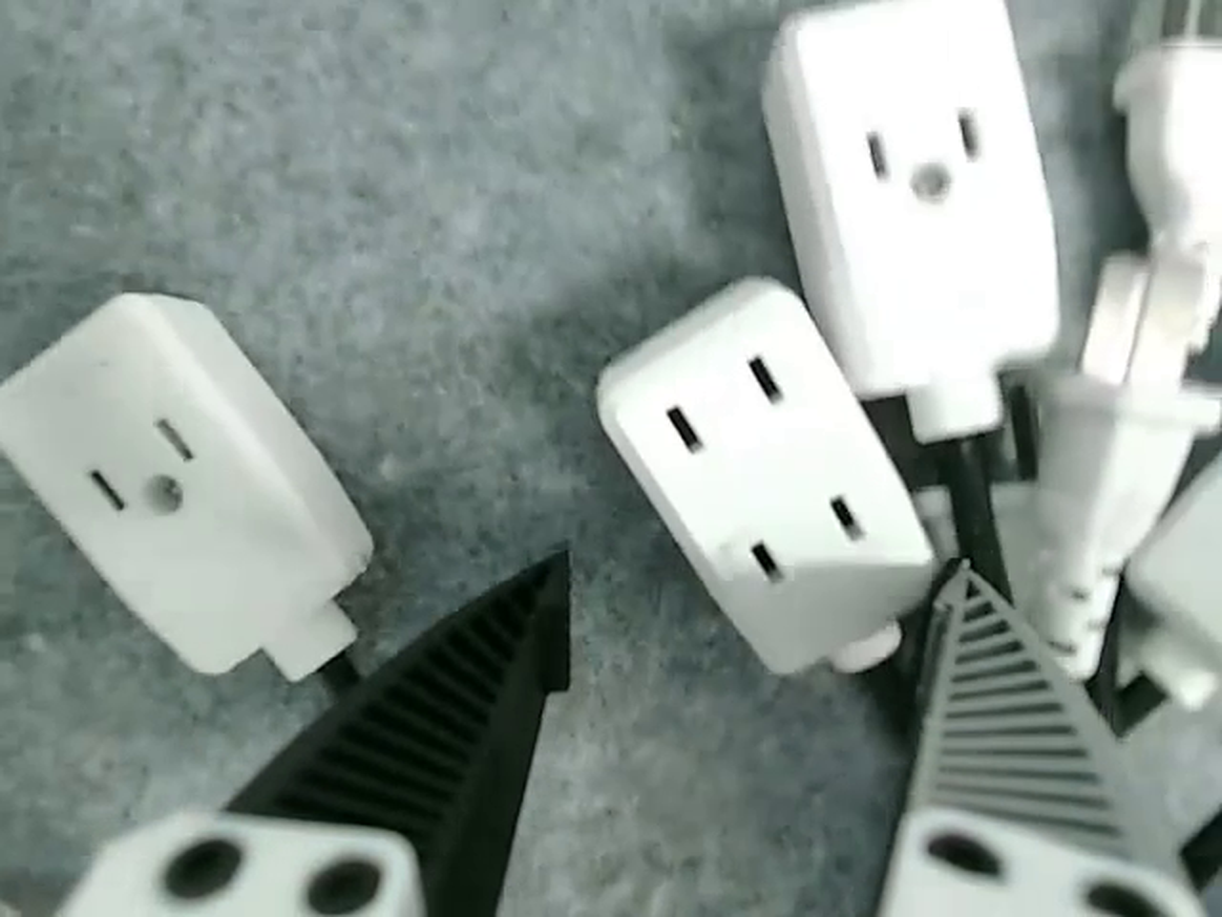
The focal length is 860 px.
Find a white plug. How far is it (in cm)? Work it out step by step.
Position in the image: (142, 428)
Edges: (68, 332), (325, 660)
Apparent size = √((325 - 68)² + (660 - 332)²) = 417 px
True size ≈ 5.7 cm
Depth = focal length × true size / apparent size = 860 × 5.7 / 417 = 11.8 cm
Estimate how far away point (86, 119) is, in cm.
13.0
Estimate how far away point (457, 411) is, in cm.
13.2
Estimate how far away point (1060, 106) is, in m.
0.125
